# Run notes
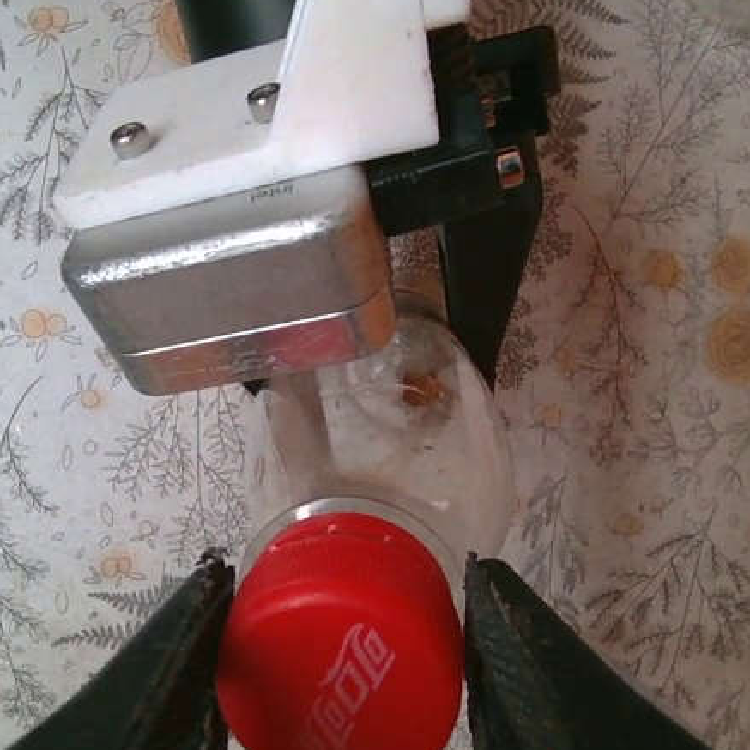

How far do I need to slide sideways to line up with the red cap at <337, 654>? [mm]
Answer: Just about 1 millimeter left.
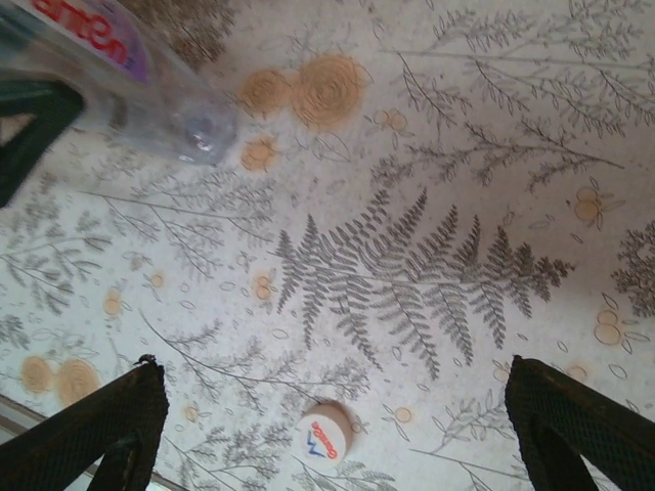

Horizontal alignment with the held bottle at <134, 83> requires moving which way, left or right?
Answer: The held bottle at <134, 83>? left.
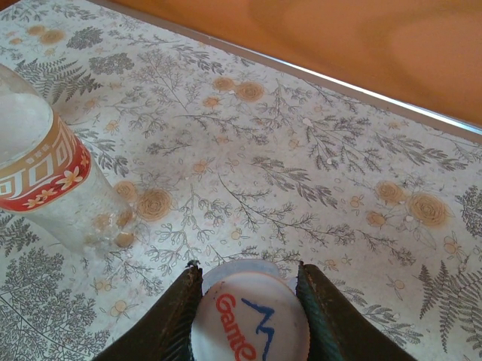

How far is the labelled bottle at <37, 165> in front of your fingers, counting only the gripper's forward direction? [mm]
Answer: Around 78 millimeters to go.
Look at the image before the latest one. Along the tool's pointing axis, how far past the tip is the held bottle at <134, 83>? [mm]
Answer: 109 millimeters.
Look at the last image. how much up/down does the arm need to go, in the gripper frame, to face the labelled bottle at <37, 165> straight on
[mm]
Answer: 7 millimeters up in the wrist view.
